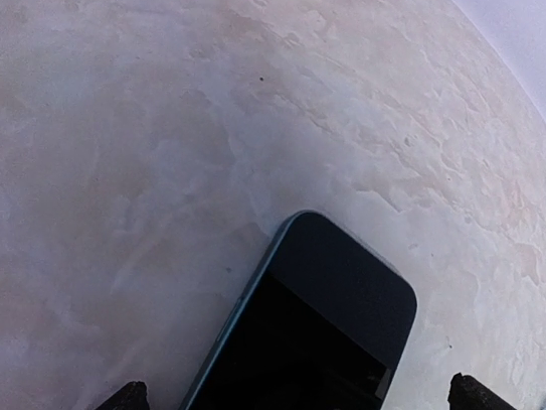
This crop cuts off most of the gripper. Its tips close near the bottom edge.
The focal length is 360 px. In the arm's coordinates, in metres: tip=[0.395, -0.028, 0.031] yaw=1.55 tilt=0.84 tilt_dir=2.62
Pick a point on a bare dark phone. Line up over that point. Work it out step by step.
Bare dark phone: at (288, 392)
Where the gripper would land: (271, 391)
Offset right in the picture ≈ 0.006 m
Offset up in the picture ≈ -0.001 m
Picture right, in the arm's axes = (cos(yaw), sin(yaw)) = (cos(1.55), sin(1.55)) = (0.021, 1.000)
Picture up, in the arm's axes = (-sin(yaw), cos(yaw)) = (-1.000, 0.021)
Move = offset right · picture right + offset up · picture up = 0.006 · (0.021, 1.000) + (-0.001) · (-1.000, 0.021) = (0.001, 0.006) m
Goal = tip + move = (0.395, -0.028) + (0.001, 0.006) = (0.396, -0.022) m
Length of the move = √(0.001² + 0.006²) = 0.006 m
Lined up before moving (within 0.02 m)? 0.006 < 0.02, so yes
